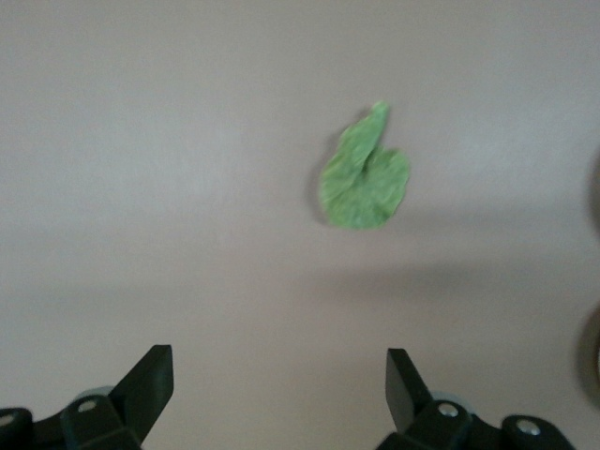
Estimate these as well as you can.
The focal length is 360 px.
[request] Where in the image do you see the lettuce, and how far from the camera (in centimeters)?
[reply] (364, 178), 42.9 cm
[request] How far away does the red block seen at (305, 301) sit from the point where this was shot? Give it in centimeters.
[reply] I don't see the red block anywhere in the frame.
